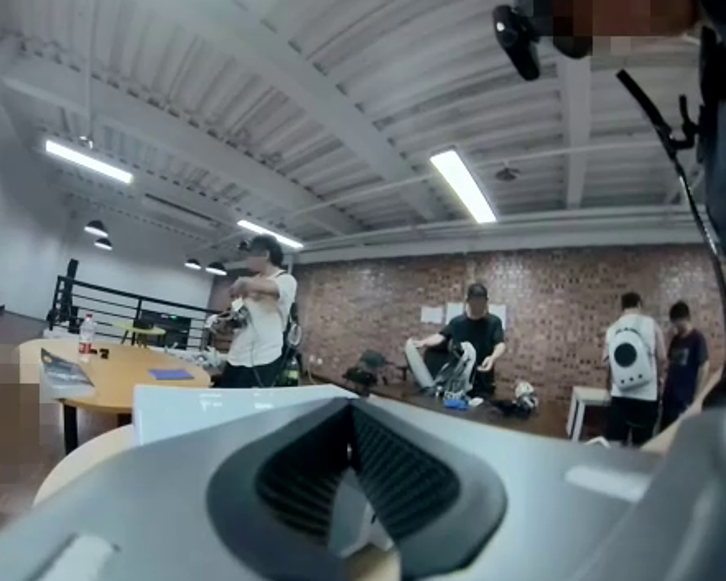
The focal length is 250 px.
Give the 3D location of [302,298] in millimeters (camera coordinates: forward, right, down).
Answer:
(4761, -1188, 165)

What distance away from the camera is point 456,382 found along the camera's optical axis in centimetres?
148.5

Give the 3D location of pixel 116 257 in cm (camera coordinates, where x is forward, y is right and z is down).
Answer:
(352.6, -480.2, -59.3)

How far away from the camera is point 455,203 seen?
3.01m

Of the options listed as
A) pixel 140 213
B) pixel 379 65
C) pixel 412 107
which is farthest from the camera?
pixel 140 213

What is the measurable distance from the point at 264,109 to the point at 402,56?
4.126 feet

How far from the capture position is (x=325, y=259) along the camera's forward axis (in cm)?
464.3

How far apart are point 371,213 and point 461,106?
2193mm

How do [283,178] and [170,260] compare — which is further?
[170,260]

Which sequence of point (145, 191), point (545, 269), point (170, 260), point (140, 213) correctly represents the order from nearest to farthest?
point (545, 269)
point (145, 191)
point (140, 213)
point (170, 260)

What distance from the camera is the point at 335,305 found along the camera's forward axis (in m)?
4.23

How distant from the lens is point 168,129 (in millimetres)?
1734

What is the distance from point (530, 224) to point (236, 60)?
310.9cm

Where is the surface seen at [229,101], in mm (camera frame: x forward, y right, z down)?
(1652, -1141, -1656)

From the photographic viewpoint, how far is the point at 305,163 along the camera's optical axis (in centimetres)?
257.6

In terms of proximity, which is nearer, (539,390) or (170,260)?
(539,390)

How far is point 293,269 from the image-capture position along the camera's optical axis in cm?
512.2

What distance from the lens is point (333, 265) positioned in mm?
4478

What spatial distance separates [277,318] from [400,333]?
233.0cm

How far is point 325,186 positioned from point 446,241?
179.4 cm

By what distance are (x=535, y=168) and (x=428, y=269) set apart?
1799mm

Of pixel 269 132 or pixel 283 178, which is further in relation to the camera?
pixel 283 178

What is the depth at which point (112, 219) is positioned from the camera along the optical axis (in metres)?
3.42
